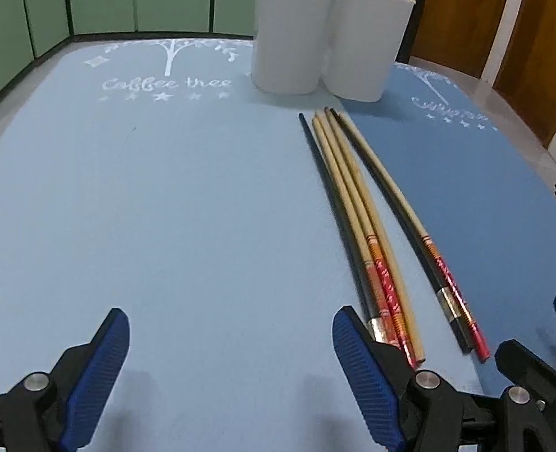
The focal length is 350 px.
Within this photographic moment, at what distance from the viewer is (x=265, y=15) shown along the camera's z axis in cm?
26.4

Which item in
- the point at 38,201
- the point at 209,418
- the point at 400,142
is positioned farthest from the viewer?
the point at 400,142

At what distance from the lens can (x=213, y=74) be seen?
32.9 centimetres

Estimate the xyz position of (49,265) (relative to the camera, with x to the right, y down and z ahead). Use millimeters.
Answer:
(-123, 22, 157)

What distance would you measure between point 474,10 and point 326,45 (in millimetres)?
2658

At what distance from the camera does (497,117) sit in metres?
1.816

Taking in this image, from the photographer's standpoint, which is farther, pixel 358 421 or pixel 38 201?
pixel 38 201

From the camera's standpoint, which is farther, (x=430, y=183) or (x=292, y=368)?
(x=430, y=183)

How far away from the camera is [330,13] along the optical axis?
26.5 cm

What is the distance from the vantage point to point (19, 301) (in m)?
0.139

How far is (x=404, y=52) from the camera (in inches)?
70.62

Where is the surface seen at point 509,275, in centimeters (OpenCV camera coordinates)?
(17.0, 3.6, 20.9)

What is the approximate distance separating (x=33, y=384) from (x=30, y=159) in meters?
0.217

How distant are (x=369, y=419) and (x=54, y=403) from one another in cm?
8.2

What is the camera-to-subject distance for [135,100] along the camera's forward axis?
280 mm

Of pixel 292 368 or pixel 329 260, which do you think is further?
pixel 329 260

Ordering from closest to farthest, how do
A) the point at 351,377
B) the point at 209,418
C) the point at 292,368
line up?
1. the point at 351,377
2. the point at 209,418
3. the point at 292,368

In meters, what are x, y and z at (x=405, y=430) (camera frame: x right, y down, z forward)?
(0.030, 0.046, 0.064)

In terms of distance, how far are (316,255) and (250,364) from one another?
74 mm

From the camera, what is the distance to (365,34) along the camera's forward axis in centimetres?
28.3

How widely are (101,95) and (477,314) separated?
353mm

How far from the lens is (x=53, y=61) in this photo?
148.2 cm

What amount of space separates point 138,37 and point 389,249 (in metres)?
2.132
